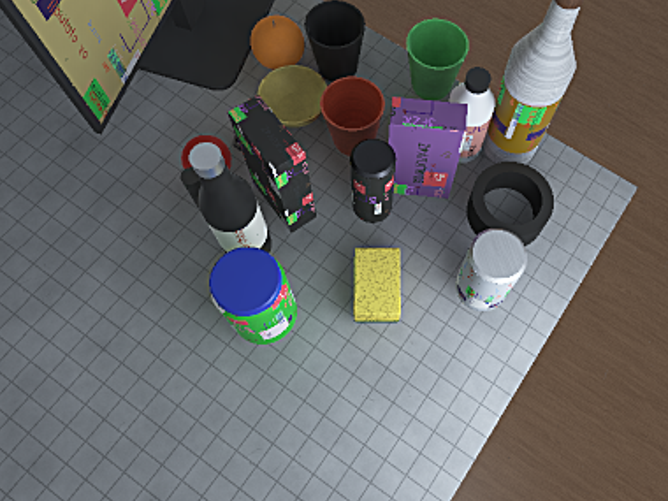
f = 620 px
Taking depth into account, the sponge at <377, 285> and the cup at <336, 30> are 38.5 cm apart.
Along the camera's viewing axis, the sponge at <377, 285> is 75.7 cm out.
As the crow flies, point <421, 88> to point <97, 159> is 45.2 cm.
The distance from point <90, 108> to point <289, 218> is 25.7 cm.
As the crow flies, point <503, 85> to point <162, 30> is 51.7 cm.
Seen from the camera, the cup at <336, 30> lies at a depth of 89.1 cm.
